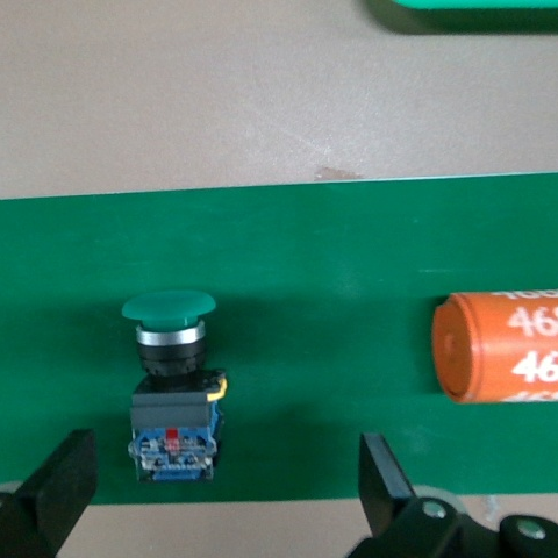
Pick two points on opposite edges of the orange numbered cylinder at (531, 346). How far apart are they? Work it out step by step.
Actual span: about 4.3 cm
Edges: (530, 290), (532, 400)
Span in pixels = sqrt((532 - 530)^2 + (400 - 290)^2) = 110 px
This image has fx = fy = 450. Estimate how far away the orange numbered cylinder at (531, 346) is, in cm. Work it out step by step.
Depth = focal length * actual span / span in pixels = 450 * 4.3 / 110 = 17.6 cm
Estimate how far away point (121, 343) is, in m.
0.21
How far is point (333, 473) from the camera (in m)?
0.21
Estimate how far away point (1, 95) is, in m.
0.27
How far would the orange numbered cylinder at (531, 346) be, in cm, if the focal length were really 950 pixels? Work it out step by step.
Depth = focal length * actual span / span in pixels = 950 * 4.3 / 110 = 37.1 cm
